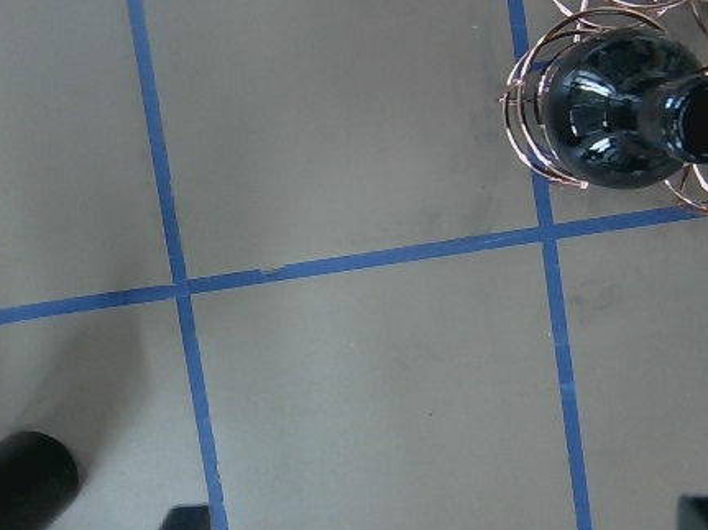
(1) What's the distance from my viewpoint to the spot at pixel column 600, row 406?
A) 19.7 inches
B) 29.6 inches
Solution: A)
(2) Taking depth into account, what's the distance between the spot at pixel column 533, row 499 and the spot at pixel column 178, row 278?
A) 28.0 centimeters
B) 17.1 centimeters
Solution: A)
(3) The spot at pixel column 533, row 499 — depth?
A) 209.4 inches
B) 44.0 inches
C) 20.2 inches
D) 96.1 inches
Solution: C)
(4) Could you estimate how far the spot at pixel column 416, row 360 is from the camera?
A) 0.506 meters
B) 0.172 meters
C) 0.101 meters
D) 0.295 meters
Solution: A)
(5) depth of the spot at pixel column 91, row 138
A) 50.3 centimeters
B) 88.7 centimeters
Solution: A)
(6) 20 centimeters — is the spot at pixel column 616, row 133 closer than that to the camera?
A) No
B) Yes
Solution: A)
